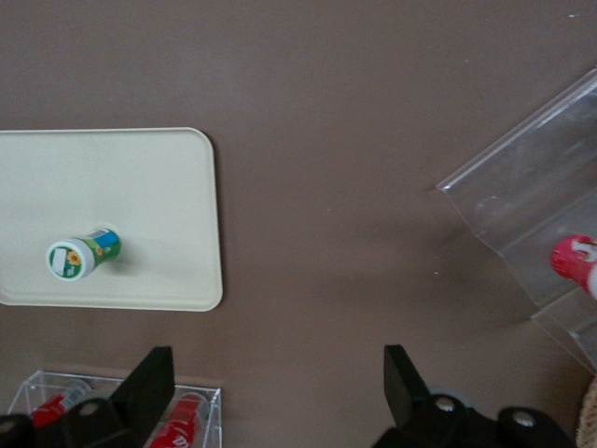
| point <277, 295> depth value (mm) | 532 |
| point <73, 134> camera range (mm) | 501 |
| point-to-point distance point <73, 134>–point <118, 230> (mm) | 146 |
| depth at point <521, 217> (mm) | 477 |
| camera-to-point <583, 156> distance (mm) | 453 |
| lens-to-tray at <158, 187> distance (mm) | 508 |
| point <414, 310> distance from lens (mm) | 520 |
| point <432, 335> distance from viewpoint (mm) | 527 |
